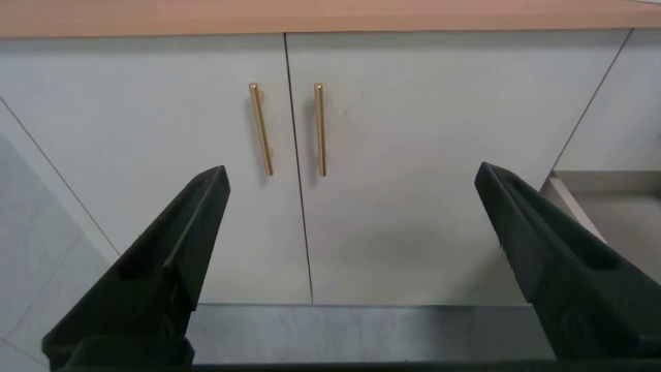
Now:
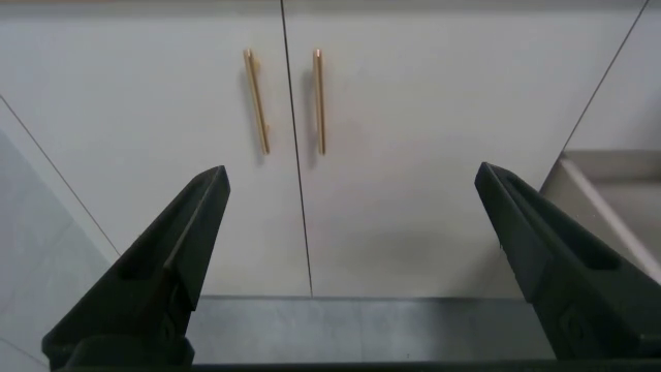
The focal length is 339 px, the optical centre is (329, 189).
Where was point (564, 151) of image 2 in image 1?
[554, 169]
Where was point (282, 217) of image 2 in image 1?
[284, 231]
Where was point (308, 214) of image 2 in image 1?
[309, 228]
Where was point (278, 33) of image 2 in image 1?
[281, 66]
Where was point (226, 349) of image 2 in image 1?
[230, 355]
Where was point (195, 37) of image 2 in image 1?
[203, 69]
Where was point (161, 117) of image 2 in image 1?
[170, 140]
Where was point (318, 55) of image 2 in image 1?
[319, 88]
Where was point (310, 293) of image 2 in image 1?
[310, 300]
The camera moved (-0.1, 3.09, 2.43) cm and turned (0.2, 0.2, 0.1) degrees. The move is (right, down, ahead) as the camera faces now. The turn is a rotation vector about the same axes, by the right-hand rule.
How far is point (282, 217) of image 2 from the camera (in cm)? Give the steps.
Same point in image 1: (284, 231)
Lens distortion: small
With the camera's turn undone = (284, 231) rotated by (-0.2, -0.2, -0.1) degrees = (283, 232)
Disparity in y = 232 - 217 = 15 px
Pixels from centre = 232 - 189 = 43 px
Depth = (focal length * move down - pixels from centre * move ahead) / disparity = (339 * 3.09 - 43 * 2.43) / 15 = (1047.51 - 104.49) / 15 = 943.02 / 15 = 62.9 cm
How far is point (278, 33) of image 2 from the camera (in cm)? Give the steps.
Same point in image 1: (281, 66)
Lens distortion: small
With the camera's turn undone = (281, 66) rotated by (-0.2, -0.2, -0.1) degrees = (280, 67)
Disparity in y = 67 - 33 = 34 px
Pixels from centre = 67 - 189 = -122 px
Depth = (focal length * move down - pixels from centre * move ahead) / disparity = (339 * 3.09 - (-122) * 2.43) / 34 = (1047.51 - (-296.46)) / 34 = 1343.97 / 34 = 39.5 cm
